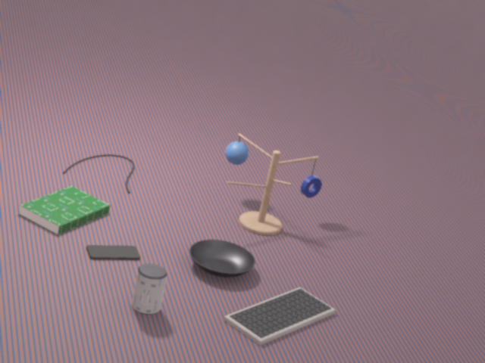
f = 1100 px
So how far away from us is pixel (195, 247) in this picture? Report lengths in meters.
3.07
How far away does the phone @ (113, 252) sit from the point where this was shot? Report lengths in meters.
3.00
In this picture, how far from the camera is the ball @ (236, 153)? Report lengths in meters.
3.36
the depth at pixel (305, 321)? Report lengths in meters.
2.86
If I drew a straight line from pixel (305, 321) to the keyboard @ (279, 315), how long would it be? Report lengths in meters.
0.07
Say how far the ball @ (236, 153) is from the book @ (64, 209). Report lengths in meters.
0.57
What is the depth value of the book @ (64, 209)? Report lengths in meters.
3.12
